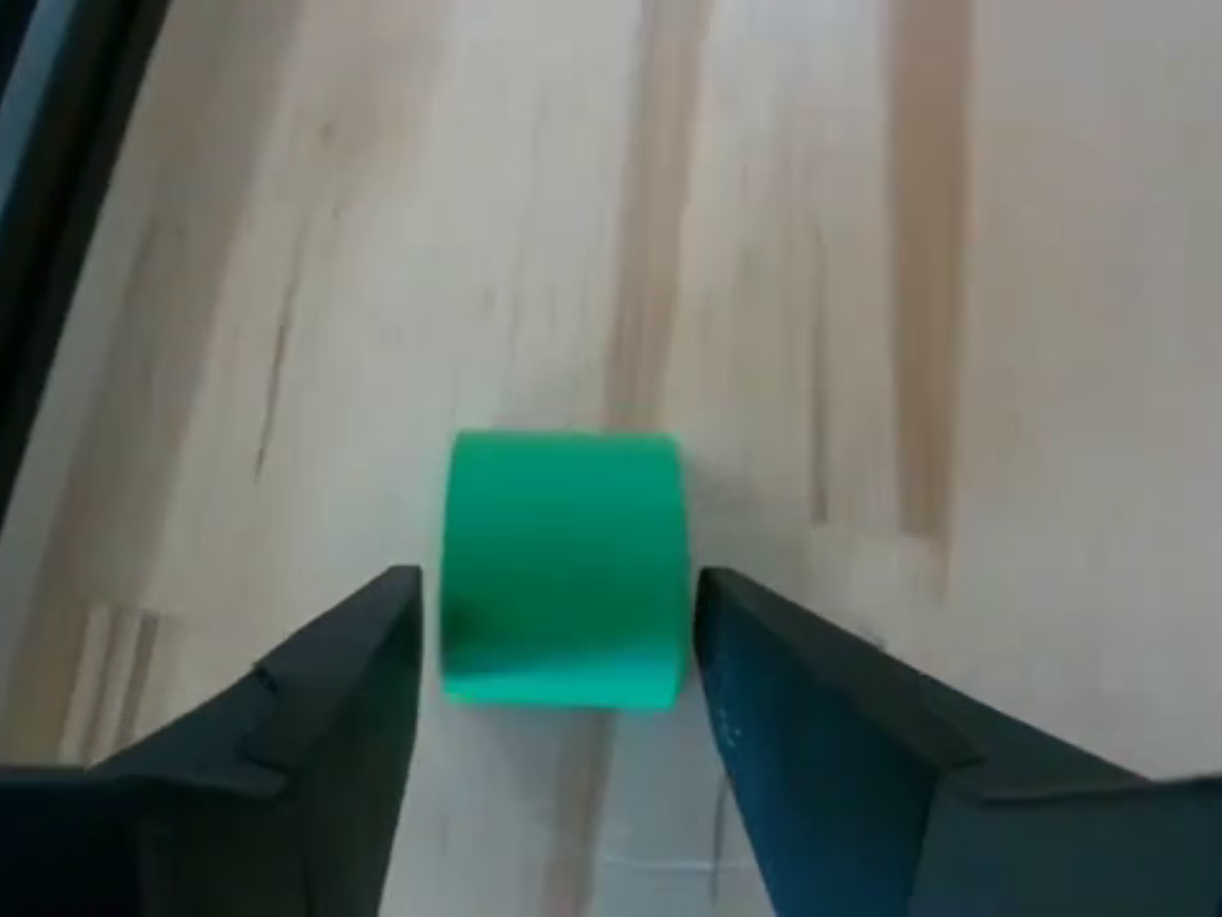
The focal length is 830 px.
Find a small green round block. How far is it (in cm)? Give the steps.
Location: (568, 538)
Opposite edges: (561, 703), (568, 433)
Size in pixels = sqrt((568 - 561)**2 + (703 - 433)**2) = 270 px
True size ~ 3.6 cm
Depth = focal length * true size / size in pixels = 830 * 3.6 / 270 = 11.1 cm
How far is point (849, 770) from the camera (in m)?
0.070
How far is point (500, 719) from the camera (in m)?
0.116
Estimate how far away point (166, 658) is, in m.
0.122
